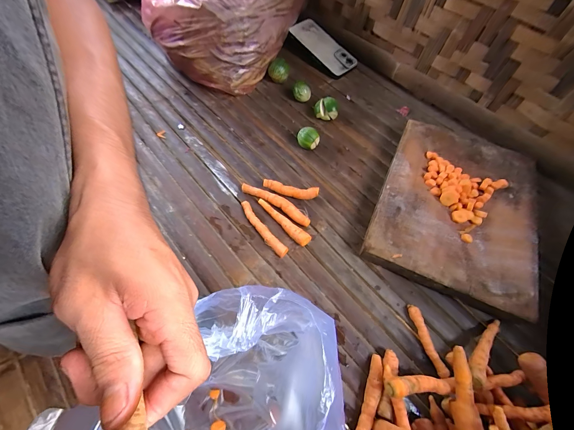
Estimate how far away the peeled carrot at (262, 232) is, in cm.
40.0
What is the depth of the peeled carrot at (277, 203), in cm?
42.4
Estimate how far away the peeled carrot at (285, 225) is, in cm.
40.5
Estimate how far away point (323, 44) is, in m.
0.597
